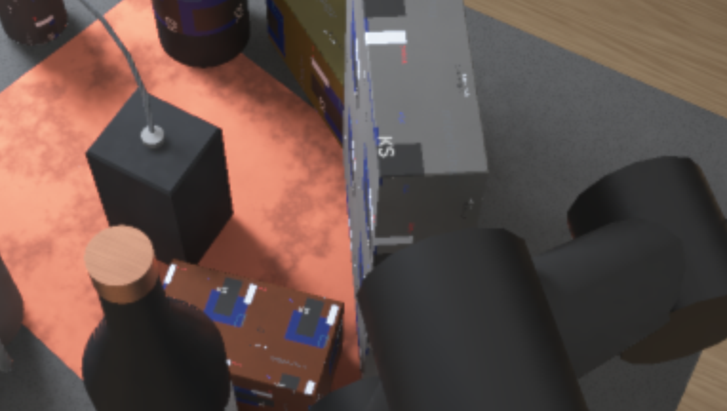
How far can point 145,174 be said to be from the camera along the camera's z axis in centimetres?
73.9

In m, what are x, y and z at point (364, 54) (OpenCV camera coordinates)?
(0.000, -0.079, 0.603)

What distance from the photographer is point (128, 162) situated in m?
0.74

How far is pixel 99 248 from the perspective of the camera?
496 mm

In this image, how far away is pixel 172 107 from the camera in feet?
2.52

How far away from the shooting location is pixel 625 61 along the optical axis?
2.04m

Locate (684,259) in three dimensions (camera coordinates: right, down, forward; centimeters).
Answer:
(16.4, 2.8, 57.8)

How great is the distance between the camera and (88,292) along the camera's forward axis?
2.688 feet

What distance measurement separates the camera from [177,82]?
92.0 cm

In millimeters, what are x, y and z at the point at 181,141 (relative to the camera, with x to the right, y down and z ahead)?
(-120, -42, 753)

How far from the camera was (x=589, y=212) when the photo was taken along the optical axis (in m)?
0.62

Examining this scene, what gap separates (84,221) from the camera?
85.0 centimetres
